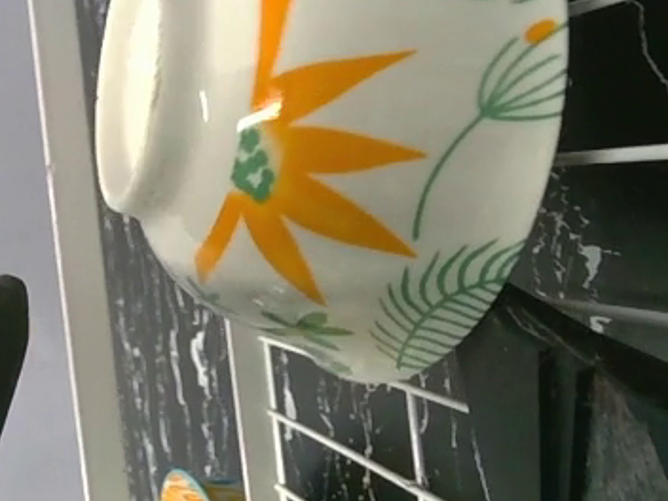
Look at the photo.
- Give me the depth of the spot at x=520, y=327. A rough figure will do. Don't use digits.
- twelve centimetres
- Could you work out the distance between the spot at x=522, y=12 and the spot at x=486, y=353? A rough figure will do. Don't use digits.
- six centimetres
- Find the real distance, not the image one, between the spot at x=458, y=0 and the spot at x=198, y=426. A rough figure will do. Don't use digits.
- forty-three centimetres
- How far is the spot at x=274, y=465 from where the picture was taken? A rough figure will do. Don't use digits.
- twenty-seven centimetres
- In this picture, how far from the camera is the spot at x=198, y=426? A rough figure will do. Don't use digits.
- forty-nine centimetres
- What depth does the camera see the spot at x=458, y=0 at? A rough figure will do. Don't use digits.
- ten centimetres
